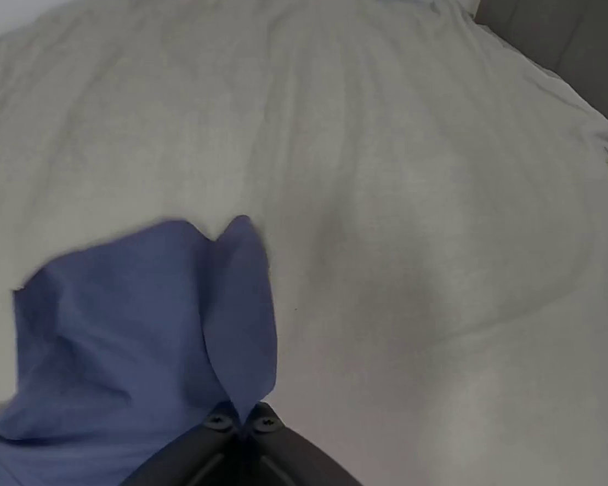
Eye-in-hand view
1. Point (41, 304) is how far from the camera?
Roughly 13.3 cm
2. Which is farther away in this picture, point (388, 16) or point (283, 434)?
Point (388, 16)
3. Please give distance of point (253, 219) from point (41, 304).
Roughly 13.9 cm
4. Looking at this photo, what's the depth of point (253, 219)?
Roughly 18.2 cm
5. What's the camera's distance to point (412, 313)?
Roughly 16.4 cm
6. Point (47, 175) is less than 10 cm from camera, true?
No
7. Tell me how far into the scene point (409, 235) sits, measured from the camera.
Roughly 18.8 cm
